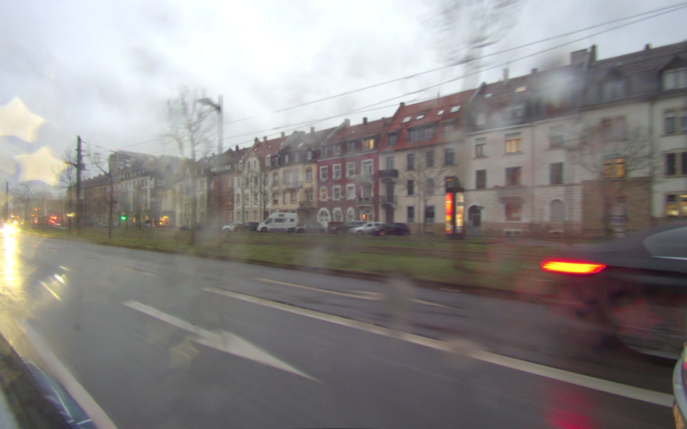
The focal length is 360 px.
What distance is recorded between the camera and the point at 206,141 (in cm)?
1679

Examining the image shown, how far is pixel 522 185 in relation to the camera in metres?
36.8

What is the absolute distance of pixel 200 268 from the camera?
1120cm

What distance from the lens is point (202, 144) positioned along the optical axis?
55.9 ft

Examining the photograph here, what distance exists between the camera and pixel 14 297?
7.35 m

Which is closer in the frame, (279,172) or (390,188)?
(390,188)

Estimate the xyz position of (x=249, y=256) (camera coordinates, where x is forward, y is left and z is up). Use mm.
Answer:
(13113, 3274, -1532)

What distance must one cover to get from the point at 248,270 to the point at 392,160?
3945 centimetres

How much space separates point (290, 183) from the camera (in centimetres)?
6115

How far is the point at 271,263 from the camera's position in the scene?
11.2 m

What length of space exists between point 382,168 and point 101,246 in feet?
113

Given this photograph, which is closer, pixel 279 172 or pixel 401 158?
pixel 401 158

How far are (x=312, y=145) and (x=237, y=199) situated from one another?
67.9 ft

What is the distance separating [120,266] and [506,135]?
3746 cm

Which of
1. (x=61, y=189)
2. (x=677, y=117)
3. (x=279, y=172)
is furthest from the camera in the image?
(x=279, y=172)

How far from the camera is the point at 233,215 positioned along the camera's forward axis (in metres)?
73.0

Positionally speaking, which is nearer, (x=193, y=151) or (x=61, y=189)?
(x=193, y=151)

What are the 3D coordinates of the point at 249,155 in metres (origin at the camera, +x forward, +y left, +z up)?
(75.54, 18.72, 11.93)

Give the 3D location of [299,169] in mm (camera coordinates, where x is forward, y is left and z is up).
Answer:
(59467, 6459, 7073)

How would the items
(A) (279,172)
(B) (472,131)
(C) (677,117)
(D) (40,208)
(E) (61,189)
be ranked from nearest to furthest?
(B) (472,131), (C) (677,117), (E) (61,189), (D) (40,208), (A) (279,172)

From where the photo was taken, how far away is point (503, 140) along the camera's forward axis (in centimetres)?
3818

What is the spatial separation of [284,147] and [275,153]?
7.79 feet

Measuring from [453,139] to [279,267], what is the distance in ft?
118
